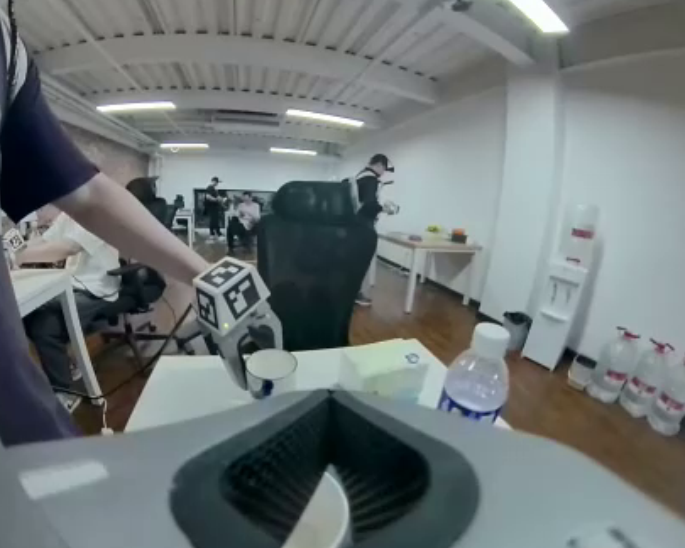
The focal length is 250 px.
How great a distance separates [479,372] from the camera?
20.8cm

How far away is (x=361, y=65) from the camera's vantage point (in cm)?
258.3

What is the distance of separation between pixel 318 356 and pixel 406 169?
402.7 centimetres

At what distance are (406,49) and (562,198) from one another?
2334mm

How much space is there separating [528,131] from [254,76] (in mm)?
3585

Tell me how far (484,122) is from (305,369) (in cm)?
332.1

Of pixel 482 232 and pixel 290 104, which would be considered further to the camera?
pixel 290 104

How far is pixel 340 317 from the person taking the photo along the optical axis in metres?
1.03

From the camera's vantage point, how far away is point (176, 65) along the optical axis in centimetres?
240.9

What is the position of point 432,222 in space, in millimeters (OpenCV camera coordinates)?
(1295, -741, 3528)

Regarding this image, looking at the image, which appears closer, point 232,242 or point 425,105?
point 425,105

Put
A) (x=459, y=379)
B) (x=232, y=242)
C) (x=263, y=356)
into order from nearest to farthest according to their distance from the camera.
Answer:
(x=459, y=379)
(x=263, y=356)
(x=232, y=242)

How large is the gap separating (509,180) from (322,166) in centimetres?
409.5

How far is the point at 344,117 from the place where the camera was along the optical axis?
3.79 meters

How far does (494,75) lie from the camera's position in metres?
2.23

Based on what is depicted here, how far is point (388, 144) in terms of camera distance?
14.116 feet

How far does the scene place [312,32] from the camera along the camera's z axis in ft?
6.93

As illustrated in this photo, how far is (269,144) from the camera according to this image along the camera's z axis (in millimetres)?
5142

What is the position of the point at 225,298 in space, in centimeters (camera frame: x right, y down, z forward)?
(-14.9, 3.2, 30.7)

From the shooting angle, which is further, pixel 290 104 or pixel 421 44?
pixel 290 104

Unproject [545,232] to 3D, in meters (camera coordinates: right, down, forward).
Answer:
(1.801, -0.356, 1.907)

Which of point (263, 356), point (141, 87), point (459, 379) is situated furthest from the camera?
point (141, 87)

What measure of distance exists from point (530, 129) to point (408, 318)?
224.2cm
